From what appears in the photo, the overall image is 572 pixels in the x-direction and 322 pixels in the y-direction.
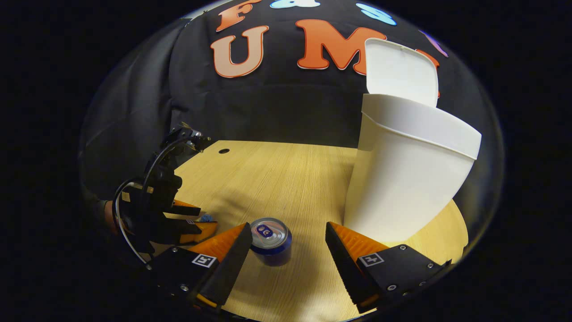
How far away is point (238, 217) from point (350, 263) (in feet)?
0.928

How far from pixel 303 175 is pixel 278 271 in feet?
1.067

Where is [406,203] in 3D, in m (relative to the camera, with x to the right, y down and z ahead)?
(0.186, 0.048, 0.162)

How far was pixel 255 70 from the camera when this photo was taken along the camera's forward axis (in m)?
0.447

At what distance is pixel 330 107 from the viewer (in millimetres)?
504

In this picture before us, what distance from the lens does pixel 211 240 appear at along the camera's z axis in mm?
104

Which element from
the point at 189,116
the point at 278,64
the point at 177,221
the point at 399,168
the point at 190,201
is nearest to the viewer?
the point at 399,168

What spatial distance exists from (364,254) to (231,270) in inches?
3.83

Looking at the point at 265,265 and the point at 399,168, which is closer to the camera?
the point at 399,168

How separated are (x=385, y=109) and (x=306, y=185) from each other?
32.1 cm

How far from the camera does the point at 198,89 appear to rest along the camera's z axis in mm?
526

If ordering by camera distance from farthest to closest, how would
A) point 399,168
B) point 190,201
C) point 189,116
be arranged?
point 189,116
point 190,201
point 399,168

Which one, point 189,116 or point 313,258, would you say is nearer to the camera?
point 313,258

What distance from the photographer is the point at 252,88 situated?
20.19 inches

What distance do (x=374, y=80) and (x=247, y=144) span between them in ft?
1.997

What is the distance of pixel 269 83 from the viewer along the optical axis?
485 millimetres

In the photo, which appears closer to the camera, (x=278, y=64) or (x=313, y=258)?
(x=313, y=258)

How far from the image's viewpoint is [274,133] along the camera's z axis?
65.8 cm

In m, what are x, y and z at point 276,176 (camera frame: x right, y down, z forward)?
(-0.025, 0.005, 0.454)

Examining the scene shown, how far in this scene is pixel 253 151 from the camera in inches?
24.28

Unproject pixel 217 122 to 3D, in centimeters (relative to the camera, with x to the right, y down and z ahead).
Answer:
(-35.2, -31.3, 67.1)

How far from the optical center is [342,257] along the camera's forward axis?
0.090m

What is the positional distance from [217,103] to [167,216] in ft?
2.004
